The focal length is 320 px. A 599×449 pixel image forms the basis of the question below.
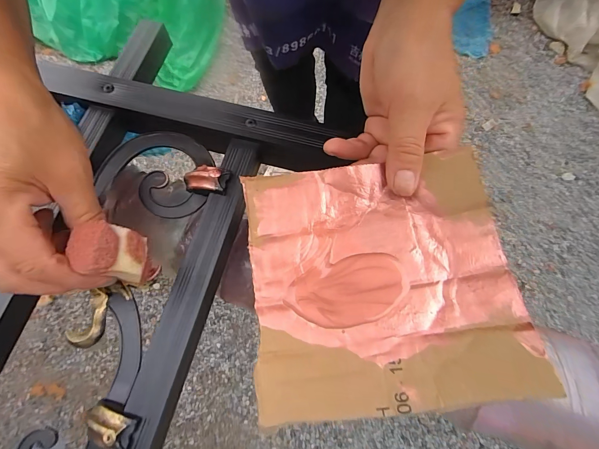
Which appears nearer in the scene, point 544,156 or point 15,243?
point 15,243

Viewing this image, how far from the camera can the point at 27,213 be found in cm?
17.8

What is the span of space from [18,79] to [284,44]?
0.36 meters

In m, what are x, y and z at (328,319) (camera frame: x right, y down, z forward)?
(0.018, 0.059, 0.197)

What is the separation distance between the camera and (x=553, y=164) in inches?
37.40

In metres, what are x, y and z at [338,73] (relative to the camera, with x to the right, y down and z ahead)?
(0.063, -0.248, 0.521)

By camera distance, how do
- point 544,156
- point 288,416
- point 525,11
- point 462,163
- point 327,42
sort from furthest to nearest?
point 525,11 > point 544,156 > point 327,42 > point 462,163 > point 288,416

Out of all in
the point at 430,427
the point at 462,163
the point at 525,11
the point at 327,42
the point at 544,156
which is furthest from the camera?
the point at 525,11

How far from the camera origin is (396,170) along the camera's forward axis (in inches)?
8.03

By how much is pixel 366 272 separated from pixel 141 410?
17.2 centimetres

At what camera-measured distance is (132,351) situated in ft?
0.75

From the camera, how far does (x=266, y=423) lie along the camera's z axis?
17.4cm

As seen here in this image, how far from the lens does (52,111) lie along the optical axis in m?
0.19

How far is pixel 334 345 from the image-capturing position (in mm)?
193

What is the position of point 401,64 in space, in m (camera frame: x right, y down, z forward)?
(0.061, -0.096, 0.189)

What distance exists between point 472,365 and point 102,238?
221 millimetres

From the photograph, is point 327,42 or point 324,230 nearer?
point 324,230

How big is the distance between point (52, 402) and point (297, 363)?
918 mm

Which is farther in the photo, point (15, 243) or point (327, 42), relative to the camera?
point (327, 42)

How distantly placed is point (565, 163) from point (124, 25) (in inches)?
56.05

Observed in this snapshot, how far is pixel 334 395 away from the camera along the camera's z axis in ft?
0.59

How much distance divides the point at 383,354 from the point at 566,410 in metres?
0.17

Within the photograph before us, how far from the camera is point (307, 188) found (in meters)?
0.22
